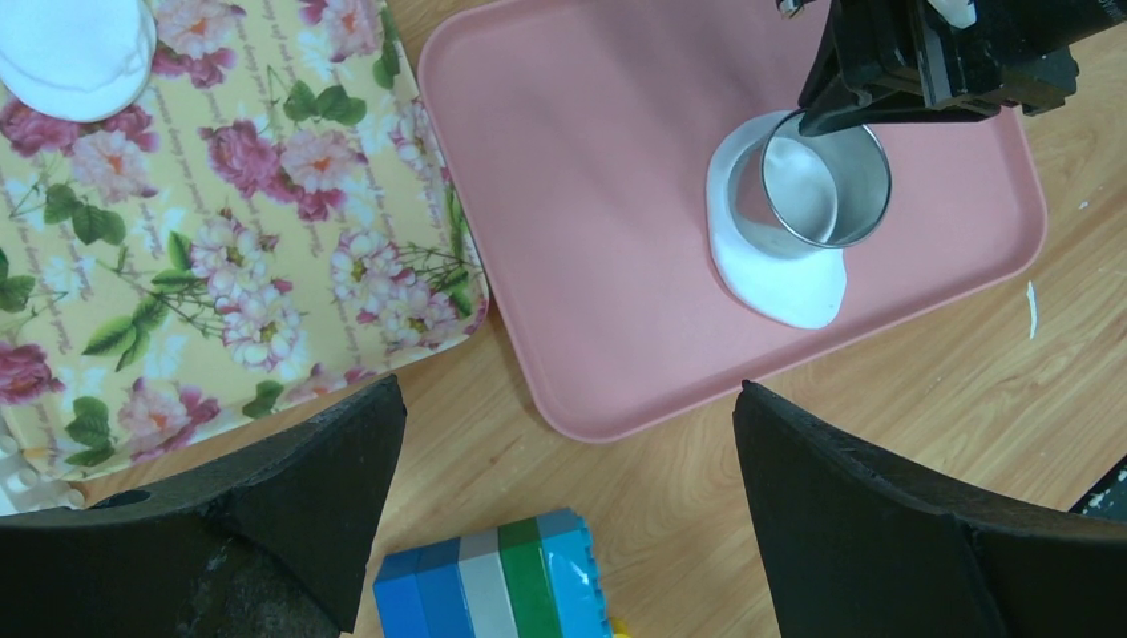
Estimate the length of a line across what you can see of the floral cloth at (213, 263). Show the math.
True span: about 16.0 cm
Opposite edges: (148, 87), (268, 412)
Apparent span = sqrt((268 - 148)^2 + (412 - 87)^2) = 346 px
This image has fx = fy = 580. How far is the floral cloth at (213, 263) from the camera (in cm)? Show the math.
Distance from the camera = focal length * true span / apparent span = 580 * 16.0 / 346 = 26.8 cm
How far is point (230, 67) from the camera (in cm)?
26.7
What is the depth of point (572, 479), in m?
0.298
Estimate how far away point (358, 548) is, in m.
0.118
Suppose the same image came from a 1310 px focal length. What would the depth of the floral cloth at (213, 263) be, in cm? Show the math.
Distance from the camera = focal length * true span / apparent span = 1310 * 16.0 / 346 = 60.6 cm
